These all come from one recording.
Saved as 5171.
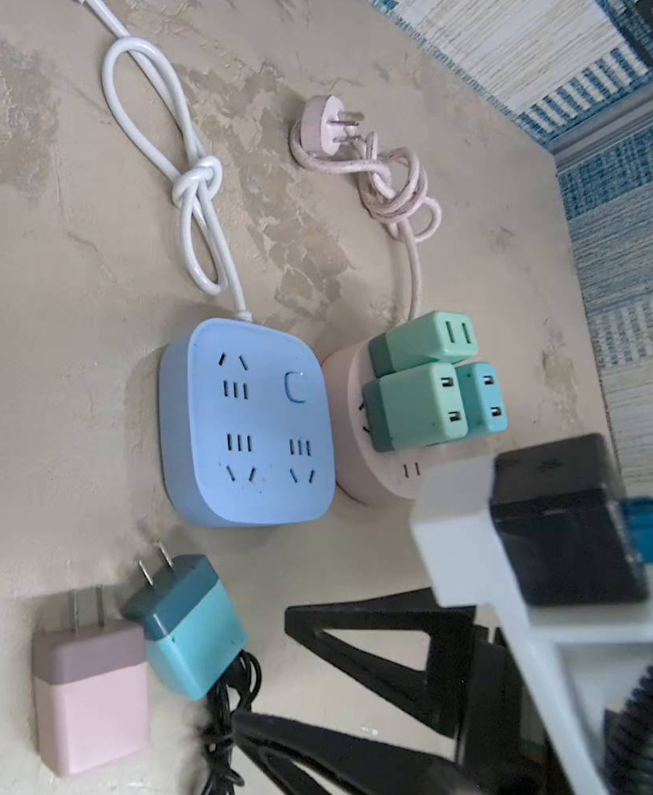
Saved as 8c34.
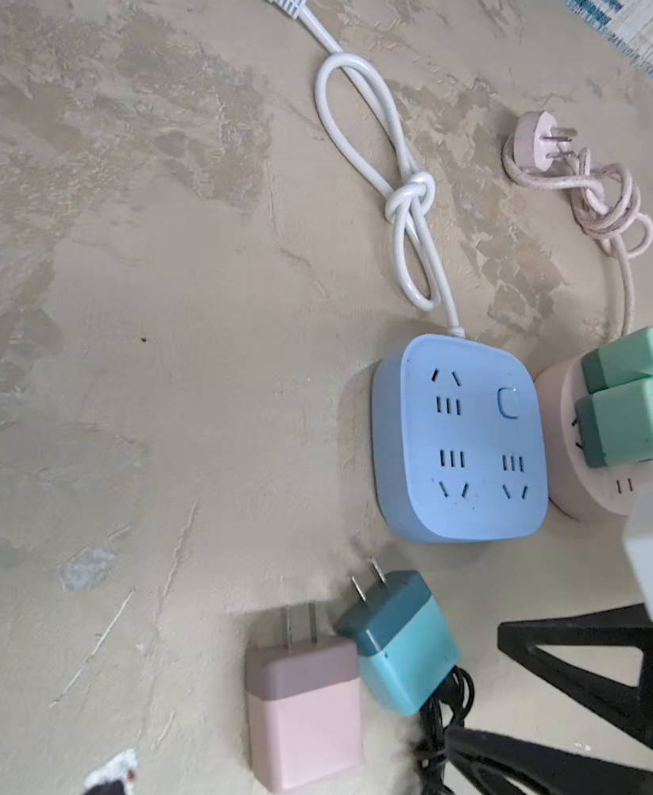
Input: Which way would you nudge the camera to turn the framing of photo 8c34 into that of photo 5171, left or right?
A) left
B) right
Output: B)
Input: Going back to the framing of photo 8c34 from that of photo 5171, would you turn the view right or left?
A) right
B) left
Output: B)
